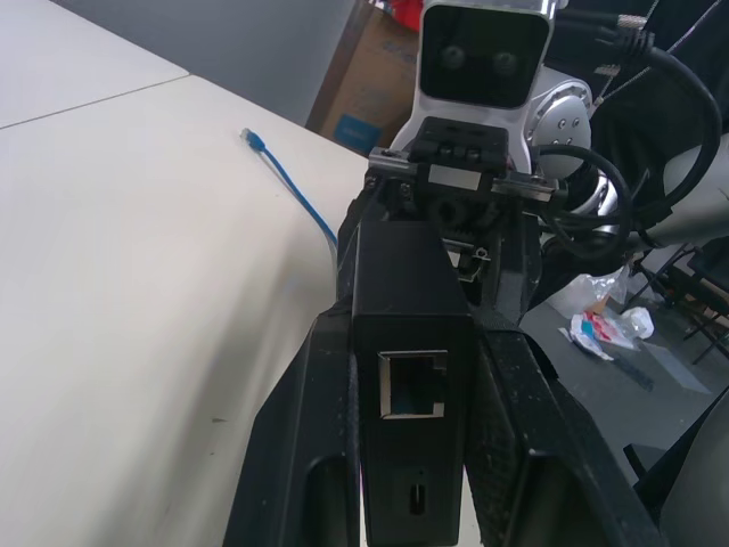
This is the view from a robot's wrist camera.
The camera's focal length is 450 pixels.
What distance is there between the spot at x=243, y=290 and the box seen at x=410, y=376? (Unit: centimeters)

Around 23.0 centimeters, point to point.

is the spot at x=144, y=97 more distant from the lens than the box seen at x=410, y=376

yes

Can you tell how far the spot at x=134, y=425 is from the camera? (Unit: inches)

About 7.4 inches.

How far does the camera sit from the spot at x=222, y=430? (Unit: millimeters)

Somewhere near 205 millimeters.

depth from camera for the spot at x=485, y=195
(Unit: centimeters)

15.4 centimeters from the camera.

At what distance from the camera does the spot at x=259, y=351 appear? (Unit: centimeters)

25.5 centimeters.

